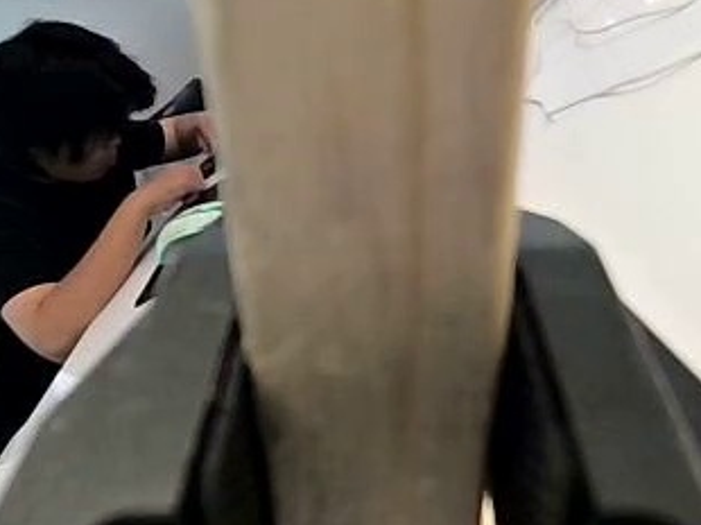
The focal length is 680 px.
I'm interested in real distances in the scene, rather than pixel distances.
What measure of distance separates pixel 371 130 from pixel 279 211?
11 mm

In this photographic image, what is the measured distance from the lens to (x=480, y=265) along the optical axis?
61 mm

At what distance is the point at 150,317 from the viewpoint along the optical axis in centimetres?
6.8

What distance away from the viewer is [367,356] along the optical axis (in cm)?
6.5

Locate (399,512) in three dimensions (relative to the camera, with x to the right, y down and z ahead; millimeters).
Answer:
(5, 26, 75)

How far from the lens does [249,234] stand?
0.199 feet

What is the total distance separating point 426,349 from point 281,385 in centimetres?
1.4

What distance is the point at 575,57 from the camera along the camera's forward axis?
523 millimetres

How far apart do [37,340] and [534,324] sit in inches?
40.99

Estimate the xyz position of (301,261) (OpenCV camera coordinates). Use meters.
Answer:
(-0.004, 0.000, 0.061)

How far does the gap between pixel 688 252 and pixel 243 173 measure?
0.297m

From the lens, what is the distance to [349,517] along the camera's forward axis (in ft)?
0.248

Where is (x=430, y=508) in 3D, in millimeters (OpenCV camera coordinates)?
(8, 26, 75)

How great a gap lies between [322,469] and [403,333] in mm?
18

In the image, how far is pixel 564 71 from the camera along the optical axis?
520mm

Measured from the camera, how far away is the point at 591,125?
1.438ft

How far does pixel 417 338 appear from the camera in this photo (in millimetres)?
64

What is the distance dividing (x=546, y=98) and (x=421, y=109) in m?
0.485
